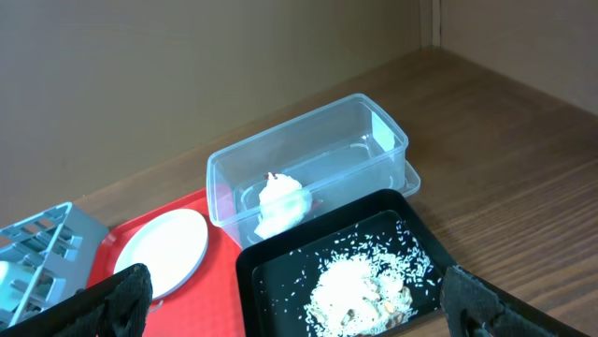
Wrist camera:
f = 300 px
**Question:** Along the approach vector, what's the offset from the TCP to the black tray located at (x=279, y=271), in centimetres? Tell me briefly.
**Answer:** 27.9 centimeters ahead.

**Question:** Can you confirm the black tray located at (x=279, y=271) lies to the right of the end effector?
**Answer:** no

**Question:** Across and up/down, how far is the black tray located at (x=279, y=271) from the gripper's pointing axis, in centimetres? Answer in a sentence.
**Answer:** Move the gripper 2.7 centimeters to the left and 26.3 centimeters down.

